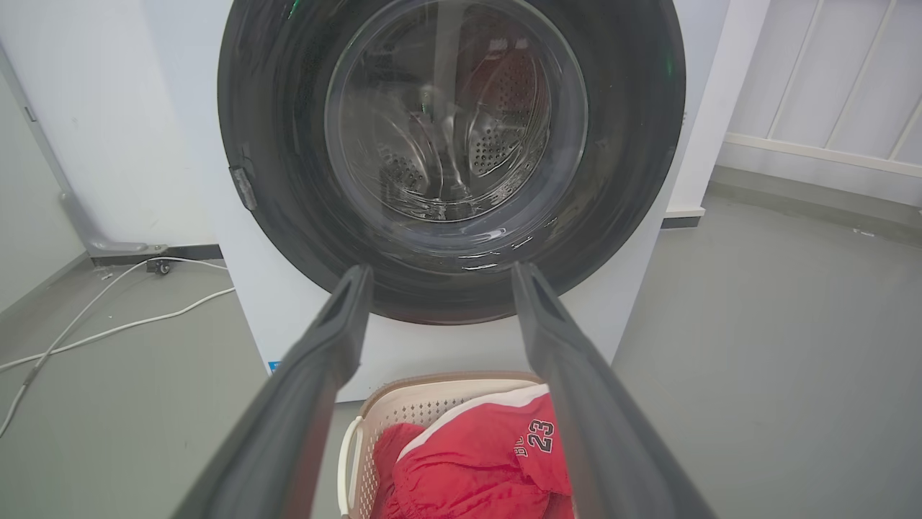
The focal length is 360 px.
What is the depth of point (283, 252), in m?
0.423
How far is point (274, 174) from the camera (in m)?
0.380
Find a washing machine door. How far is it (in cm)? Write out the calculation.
Location: (274, 144)
Edges: (228, 162), (669, 162)
Size in pixels = 669 - 228 = 441 px
Actual size ~ 48.3 cm
Distance = focal length * actual size / size in pixels = 360 * 48.3 / 441 = 39.4 cm
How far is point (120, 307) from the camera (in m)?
0.896
